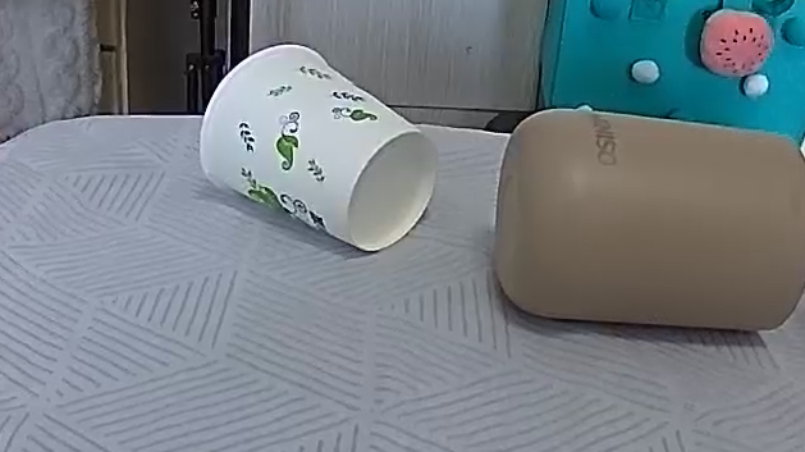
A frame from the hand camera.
(1) To get to the white paper cup located at x=318, y=145, must the tan cup located at x=654, y=219 move right or left in the picture? Answer in JSON.
Solution: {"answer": "left"}
(2) Is the 4 cm opening of the gripper too small for the white paper cup located at x=318, y=145? Answer in JSON.
Solution: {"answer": true}
(3) The tan cup located at x=654, y=219 remains still. In the picture, must the white paper cup located at x=318, y=145 travel down or up to get to it? Answer in JSON.
Solution: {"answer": "down"}
